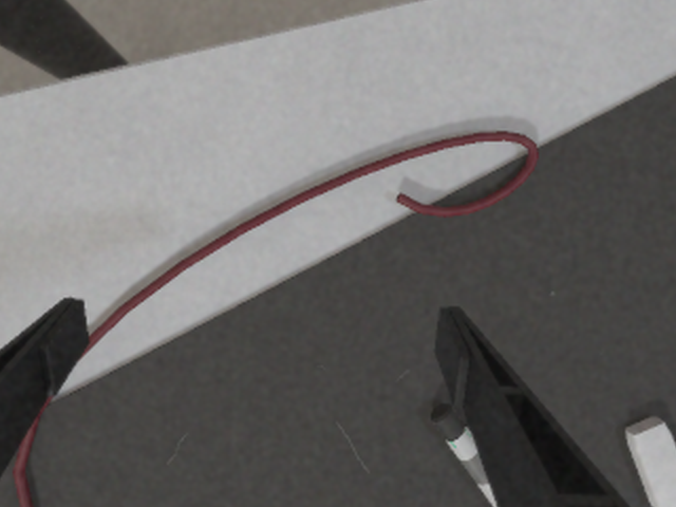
1. What distance separates point [353, 70] from the camera?
21.6 centimeters.
2. What's the depth of the plug at [662, 474] in this frame?
I'd say 24.9 centimeters.
3. What's the camera's distance to point [672, 440]?
24.9 centimeters or so.
